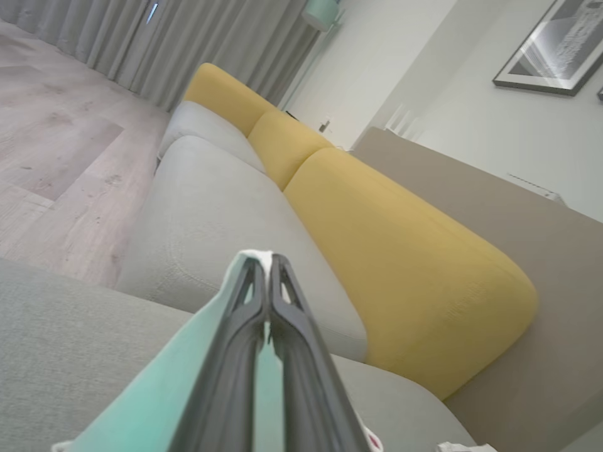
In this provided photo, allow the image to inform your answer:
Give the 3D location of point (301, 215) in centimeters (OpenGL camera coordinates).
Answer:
(-0.4, 4.9, -138.0)

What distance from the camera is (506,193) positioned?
3.459 ft

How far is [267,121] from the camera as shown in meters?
2.382

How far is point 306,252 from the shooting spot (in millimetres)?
915

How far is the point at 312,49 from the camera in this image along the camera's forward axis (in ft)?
10.916

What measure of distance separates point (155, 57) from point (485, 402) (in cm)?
355.8

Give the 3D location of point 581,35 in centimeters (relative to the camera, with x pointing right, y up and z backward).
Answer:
(116.1, 79.1, -135.8)

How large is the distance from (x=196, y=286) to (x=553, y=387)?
33.19 inches

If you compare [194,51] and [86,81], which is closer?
[86,81]

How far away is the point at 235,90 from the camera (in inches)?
97.80

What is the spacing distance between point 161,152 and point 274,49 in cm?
226.8

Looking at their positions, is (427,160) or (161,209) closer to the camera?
(161,209)

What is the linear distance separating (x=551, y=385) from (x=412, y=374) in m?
0.314

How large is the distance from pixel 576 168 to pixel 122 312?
1.477m

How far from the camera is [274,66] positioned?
3.328 m

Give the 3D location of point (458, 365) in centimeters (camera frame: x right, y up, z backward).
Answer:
(39.2, -35.1, -79.2)

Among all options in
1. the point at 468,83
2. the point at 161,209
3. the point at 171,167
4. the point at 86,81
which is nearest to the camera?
the point at 161,209

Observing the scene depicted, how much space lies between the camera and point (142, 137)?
1998mm

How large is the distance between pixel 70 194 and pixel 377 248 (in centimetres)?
106.3

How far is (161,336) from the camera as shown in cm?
31.4

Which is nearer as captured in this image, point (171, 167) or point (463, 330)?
point (463, 330)

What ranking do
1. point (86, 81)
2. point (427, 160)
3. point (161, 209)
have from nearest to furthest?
1. point (161, 209)
2. point (427, 160)
3. point (86, 81)

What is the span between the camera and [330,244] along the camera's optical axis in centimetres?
111.8
